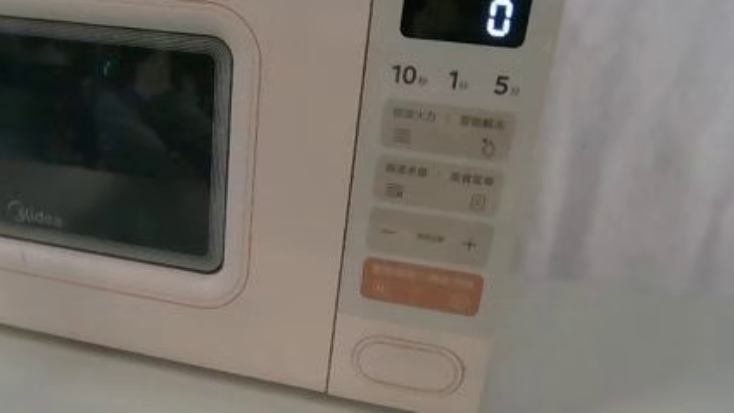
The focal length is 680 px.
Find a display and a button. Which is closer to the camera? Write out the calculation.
Display: pixel (451, 12), depth ≈ 29.2 cm
Button: pixel (389, 362), depth ≈ 36.0 cm
Depths: 29.2 < 36.0
Closer to the camera: display
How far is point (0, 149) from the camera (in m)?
0.381
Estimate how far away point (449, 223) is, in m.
0.325
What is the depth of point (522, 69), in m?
0.294
